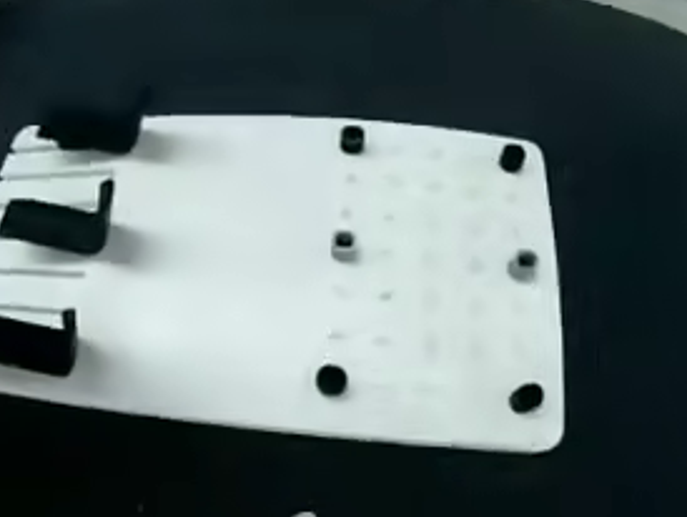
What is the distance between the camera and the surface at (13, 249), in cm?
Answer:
23.7
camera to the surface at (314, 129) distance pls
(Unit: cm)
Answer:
26.8
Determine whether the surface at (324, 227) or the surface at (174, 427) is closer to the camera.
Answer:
surface at (174, 427)
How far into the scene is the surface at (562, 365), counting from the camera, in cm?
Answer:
22.0
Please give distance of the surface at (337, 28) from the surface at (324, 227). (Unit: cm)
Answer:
15.6
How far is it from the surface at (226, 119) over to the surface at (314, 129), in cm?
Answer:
4.7
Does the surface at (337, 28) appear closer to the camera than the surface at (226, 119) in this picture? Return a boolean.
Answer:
false
